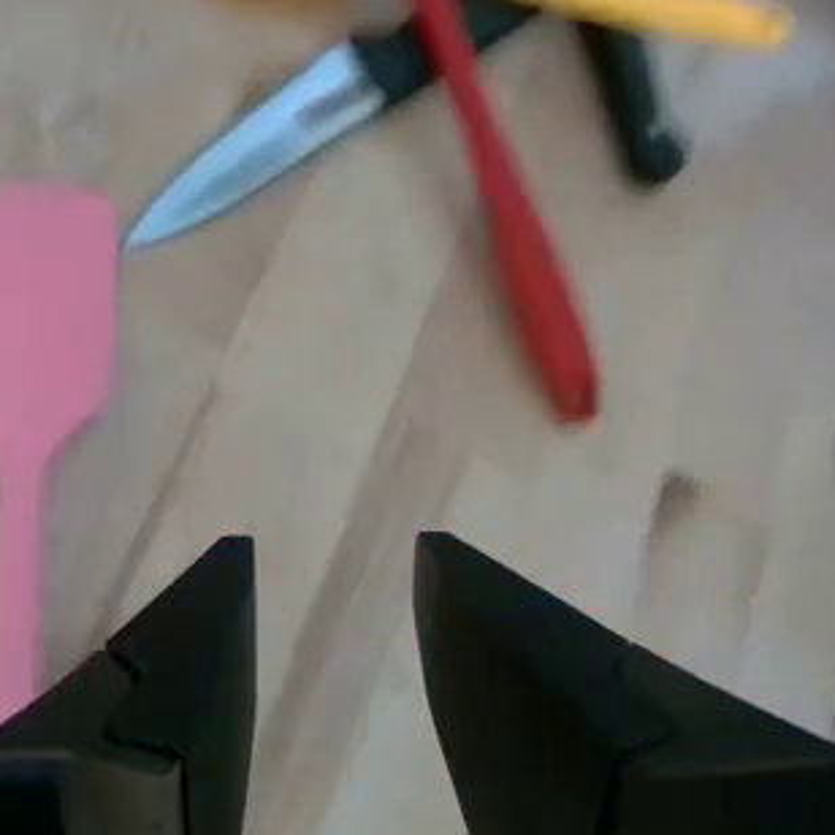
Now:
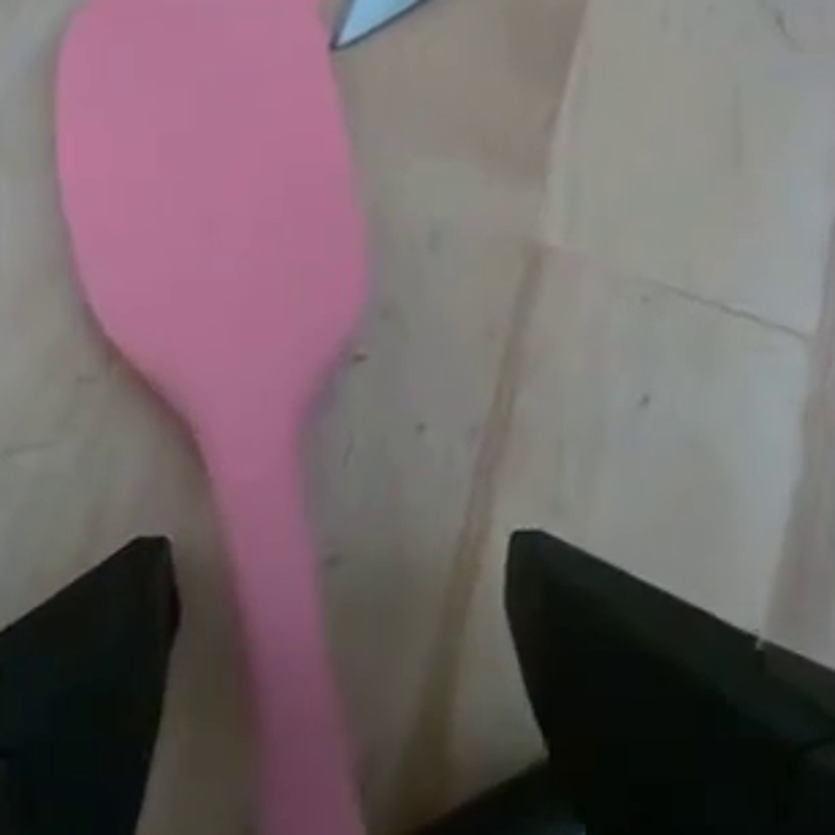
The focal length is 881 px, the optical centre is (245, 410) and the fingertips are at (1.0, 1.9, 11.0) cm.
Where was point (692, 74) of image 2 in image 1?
[328, 306]
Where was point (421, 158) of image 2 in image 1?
[156, 324]
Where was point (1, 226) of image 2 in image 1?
out of view
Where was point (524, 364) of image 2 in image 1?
[193, 449]
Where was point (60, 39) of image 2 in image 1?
out of view
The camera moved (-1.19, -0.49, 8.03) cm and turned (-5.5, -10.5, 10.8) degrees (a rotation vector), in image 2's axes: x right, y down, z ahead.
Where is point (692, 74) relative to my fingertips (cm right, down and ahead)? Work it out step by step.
In image 1: (328, 306)
Lens distortion: small
With the camera's turn undone = (328, 306) rotated by (5.5, 10.5, -10.8) degrees = (467, 184)
Shift in x = 467 - 692 = -225 px
Pixels from centre = 467 - 245 = 222 px
Depth = (focal length * move right - pixels from centre * move ahead) / shift = (881 * (-1.19) - 222 * 8.03) / (-225) = (-1048.39 - 1782.66) / (-225) = -2831.05 / (-225) = 12.6 cm
Right of the camera = (x - centre x) * depth / focal length = (692 - 245) * 12.6 / 881 = 6.4 cm
Down from the camera = (y - centre y) * depth / focal length = (74 - 410) * 12.6 / 881 = -4.8 cm
Offset = (right, down, depth) - fingertips = (6.4, -4.8, 12.6) - (1.0, 1.9, 11.0) = (5.4, -6.7, 1.6) cm
Is that point where the fingertips would close? no
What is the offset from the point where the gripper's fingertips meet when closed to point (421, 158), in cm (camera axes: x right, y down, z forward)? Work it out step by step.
In image 1: (156, 324)
Lens distortion: small
With the camera's turn undone = (156, 324) rotated by (5.5, 10.5, -10.8) degrees = (294, 241)
Shift in x = 294 - 421 = -127 px
Pixels from centre = 294 - 245 = 49 px
Depth = (focal length * move right - pixels from centre * move ahead) / shift = (881 * (-1.19) - 49 * 8.03) / (-127) = (-1048.39 - 393.47) / (-127) = -1441.86 / (-127) = 11.4 cm
Right of the camera = (x - centre x) * depth / focal length = (421 - 245) * 11.4 / 881 = 2.3 cm
Down from the camera = (y - centre y) * depth / focal length = (158 - 410) * 11.4 / 881 = -3.3 cm
Offset = (right, down, depth) - fingertips = (2.3, -3.3, 11.4) - (1.0, 1.9, 11.0) = (1.3, -5.2, 0.4) cm
Is that point where the fingertips would close? no
